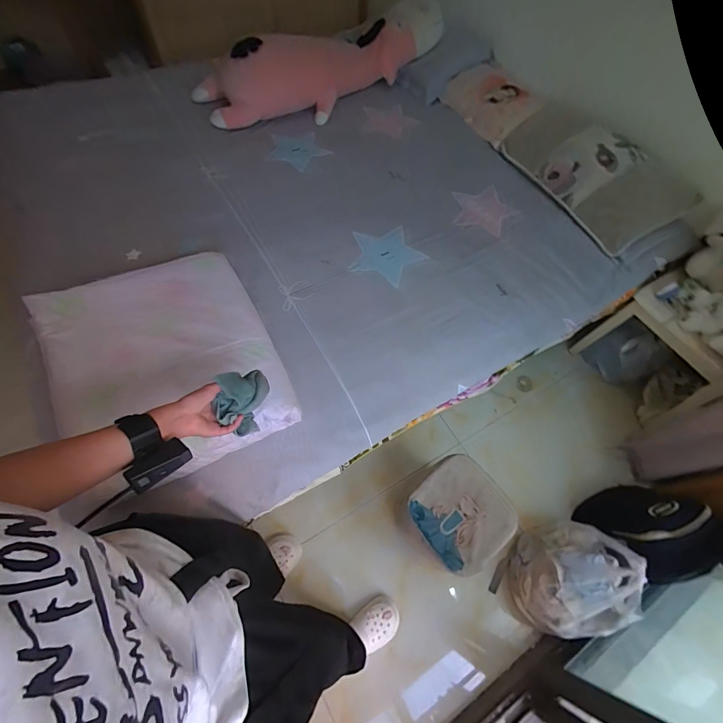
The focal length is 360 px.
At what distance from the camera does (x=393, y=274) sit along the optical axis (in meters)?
1.07

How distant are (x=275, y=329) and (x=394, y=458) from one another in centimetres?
64.1

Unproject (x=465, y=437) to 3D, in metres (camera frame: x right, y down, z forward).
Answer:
(0.392, 0.286, 1.355)

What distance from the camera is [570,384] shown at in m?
1.50

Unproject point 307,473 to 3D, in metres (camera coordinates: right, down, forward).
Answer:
(-0.132, 0.271, 0.873)

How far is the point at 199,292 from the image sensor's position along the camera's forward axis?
2.822 ft

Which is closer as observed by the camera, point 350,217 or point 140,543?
point 140,543

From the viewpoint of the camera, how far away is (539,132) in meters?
1.22

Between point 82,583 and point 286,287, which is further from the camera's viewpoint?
point 286,287

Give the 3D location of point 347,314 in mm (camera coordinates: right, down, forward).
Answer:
(-39, -134, 1017)

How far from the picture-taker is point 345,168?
4.419 ft

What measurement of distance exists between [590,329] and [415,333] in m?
0.80

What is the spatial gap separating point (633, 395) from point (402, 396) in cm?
105.5

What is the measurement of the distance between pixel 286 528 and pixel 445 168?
1473 millimetres

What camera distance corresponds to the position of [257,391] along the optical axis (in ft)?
1.92

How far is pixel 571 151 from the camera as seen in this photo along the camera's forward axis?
3.825 feet

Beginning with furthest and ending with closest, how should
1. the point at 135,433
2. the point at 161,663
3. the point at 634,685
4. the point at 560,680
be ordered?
the point at 634,685 > the point at 560,680 > the point at 135,433 > the point at 161,663

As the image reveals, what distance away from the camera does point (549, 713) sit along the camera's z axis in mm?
905

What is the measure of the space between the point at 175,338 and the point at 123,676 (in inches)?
27.55

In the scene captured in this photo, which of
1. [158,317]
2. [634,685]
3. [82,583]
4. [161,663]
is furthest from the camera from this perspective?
[634,685]

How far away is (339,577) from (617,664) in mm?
879

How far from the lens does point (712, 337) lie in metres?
1.06

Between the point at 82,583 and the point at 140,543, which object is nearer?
the point at 82,583
